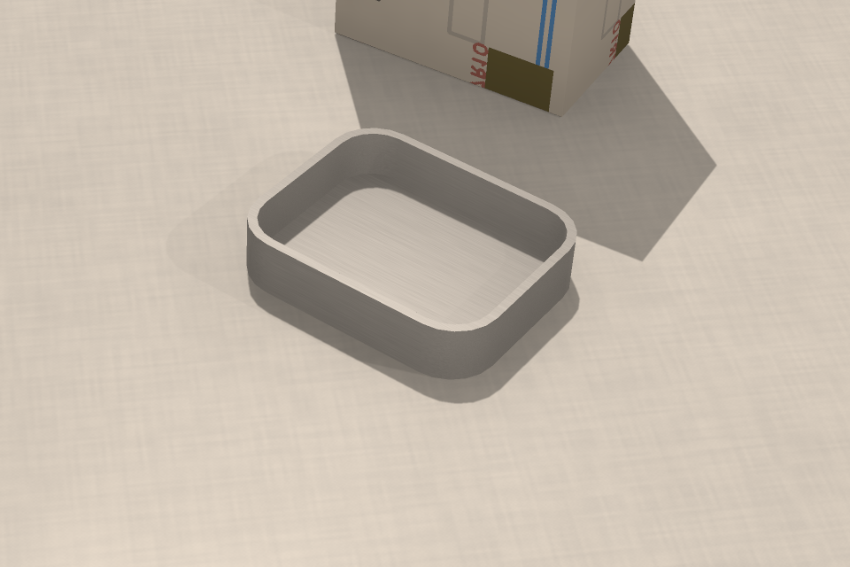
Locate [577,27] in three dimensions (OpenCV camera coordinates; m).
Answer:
(0.054, -0.090, 0.742)

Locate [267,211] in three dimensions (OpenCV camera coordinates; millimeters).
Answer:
(-51, -23, 688)

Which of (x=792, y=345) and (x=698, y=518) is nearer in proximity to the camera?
(x=698, y=518)

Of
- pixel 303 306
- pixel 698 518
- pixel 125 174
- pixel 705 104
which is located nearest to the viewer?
pixel 698 518

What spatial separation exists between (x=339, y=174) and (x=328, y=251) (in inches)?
1.44

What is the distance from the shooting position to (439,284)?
68.5 centimetres

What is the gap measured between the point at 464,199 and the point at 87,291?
0.426ft

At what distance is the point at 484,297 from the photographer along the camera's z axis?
0.682 m

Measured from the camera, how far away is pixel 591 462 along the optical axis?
2.075 feet

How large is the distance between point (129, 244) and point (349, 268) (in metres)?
0.073

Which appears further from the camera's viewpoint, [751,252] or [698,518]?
[751,252]

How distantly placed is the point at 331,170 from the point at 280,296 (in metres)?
0.057

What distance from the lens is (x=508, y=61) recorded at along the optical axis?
762mm

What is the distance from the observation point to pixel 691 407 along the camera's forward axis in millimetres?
653

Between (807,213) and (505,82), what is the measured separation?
120 mm

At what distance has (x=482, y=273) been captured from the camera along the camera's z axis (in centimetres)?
69.1

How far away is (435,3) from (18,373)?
21.6 cm

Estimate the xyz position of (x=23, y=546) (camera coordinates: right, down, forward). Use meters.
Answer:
(-0.112, 0.074, 0.593)

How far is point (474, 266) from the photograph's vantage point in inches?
27.30

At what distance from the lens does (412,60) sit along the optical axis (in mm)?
784

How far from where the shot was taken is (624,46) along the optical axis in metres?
0.800

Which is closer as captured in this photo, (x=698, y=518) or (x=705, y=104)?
(x=698, y=518)

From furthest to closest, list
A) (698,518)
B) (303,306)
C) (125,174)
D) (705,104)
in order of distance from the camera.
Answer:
(705,104), (125,174), (303,306), (698,518)
